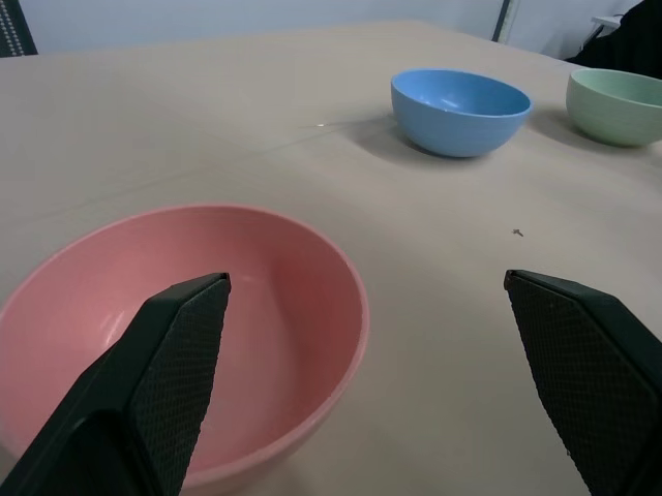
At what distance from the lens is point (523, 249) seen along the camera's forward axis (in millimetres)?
279

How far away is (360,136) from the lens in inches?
15.62

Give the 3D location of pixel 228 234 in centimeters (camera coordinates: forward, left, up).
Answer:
(20.9, 5.3, 0.8)

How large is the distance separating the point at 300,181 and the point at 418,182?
3.83 inches

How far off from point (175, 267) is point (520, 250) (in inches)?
8.70

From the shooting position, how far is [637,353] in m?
0.062

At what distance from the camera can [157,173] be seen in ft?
1.065

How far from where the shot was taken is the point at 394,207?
1.008 ft

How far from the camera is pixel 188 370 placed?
0.243ft

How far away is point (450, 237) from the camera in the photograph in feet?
0.928

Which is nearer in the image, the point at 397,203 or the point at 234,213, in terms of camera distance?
the point at 234,213

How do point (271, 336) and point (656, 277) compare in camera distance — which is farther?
point (656, 277)

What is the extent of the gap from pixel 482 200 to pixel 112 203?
27.8 centimetres

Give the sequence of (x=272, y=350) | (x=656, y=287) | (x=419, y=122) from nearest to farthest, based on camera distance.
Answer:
(x=272, y=350) < (x=656, y=287) < (x=419, y=122)

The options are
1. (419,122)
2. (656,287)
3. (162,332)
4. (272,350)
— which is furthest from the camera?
(419,122)

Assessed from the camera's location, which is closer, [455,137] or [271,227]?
[271,227]

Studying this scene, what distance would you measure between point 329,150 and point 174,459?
1.086ft

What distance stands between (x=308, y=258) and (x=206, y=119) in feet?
0.905

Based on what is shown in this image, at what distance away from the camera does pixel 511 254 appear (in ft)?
0.896

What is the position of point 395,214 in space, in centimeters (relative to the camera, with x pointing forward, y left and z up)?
(30.0, -4.7, 2.6)

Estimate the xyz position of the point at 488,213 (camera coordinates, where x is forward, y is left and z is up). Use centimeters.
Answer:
(31.0, -12.0, 2.8)

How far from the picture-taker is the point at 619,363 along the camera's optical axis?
64 millimetres

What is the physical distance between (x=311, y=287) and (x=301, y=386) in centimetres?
4.6
